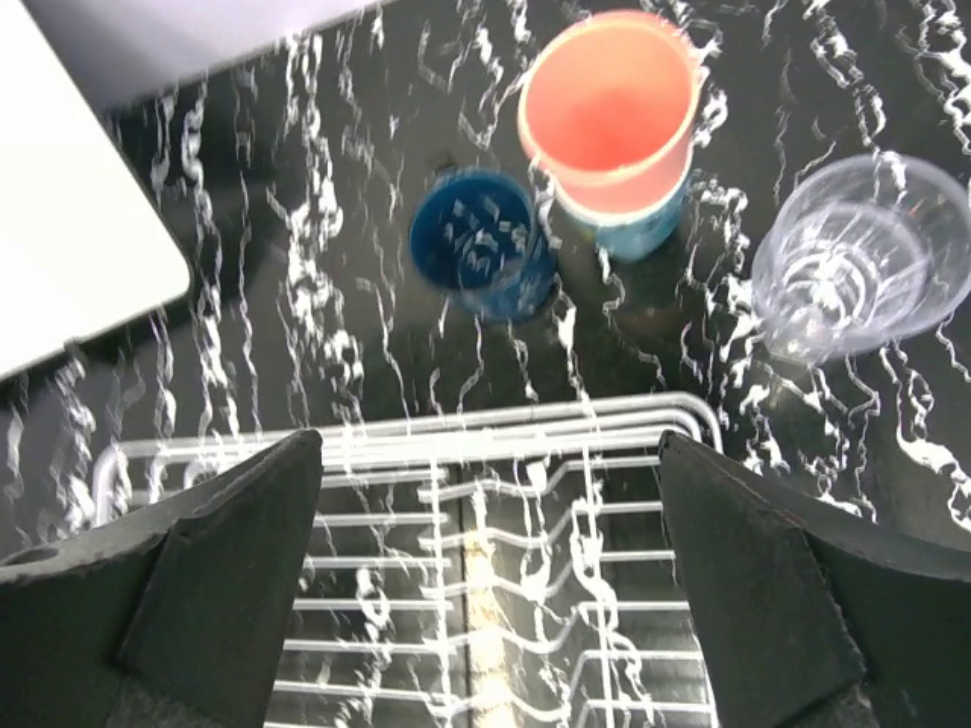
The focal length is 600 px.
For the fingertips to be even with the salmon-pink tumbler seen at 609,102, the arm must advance 23.5 cm.
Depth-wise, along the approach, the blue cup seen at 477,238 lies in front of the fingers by 28.0 cm.
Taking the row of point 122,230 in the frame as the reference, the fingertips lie below it.
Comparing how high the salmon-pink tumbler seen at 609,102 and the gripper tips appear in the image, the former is higher.
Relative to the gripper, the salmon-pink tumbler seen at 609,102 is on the right.
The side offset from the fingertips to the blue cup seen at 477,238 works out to 0.8 cm to the left.
